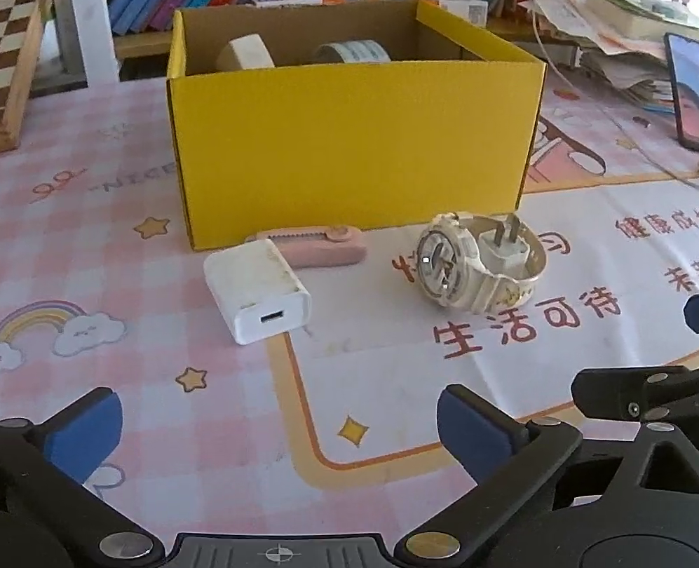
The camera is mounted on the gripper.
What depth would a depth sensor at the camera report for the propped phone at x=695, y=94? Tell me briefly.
About 51.9 cm from the camera.
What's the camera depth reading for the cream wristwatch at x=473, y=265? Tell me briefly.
Estimated at 27.1 cm.
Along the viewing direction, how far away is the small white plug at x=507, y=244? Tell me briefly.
30.5 cm from the camera.
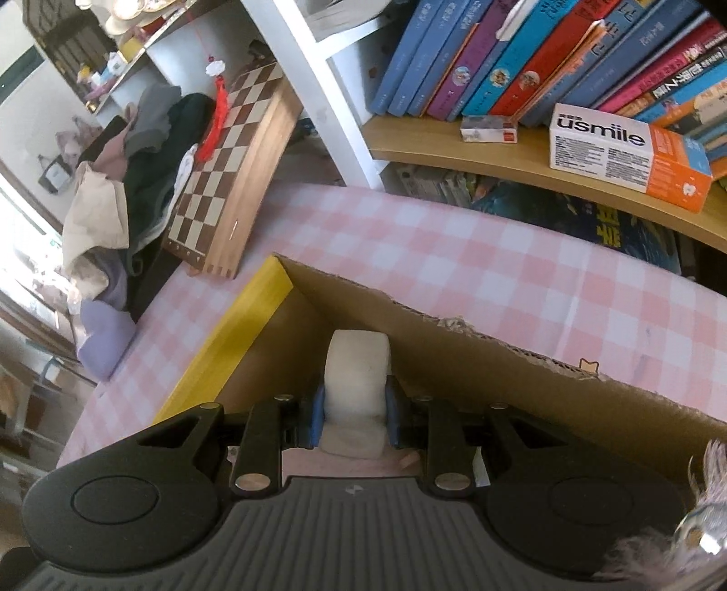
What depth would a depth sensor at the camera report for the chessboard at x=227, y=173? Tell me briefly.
About 33.1 cm from the camera.
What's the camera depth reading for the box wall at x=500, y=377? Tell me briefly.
Estimated at 11.8 cm.
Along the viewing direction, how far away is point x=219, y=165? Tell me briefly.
34.6 cm from the camera.
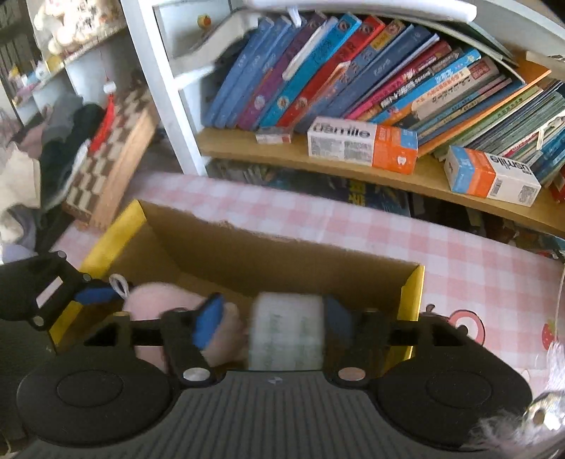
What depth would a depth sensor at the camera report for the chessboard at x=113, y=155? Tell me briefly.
About 36.0 cm from the camera.
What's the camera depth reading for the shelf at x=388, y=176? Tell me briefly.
Estimated at 30.7 cm.
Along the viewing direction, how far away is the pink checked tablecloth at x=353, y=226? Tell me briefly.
31.0 cm from the camera.
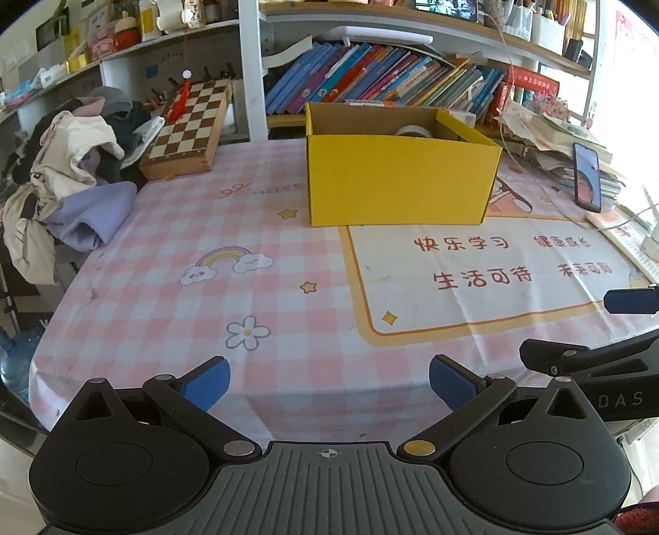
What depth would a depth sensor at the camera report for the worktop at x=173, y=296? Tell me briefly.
About 28.8 cm from the camera.
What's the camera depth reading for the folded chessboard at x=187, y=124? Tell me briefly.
Estimated at 50.8 cm.
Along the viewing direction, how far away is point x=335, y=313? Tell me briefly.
27.6 cm from the camera.
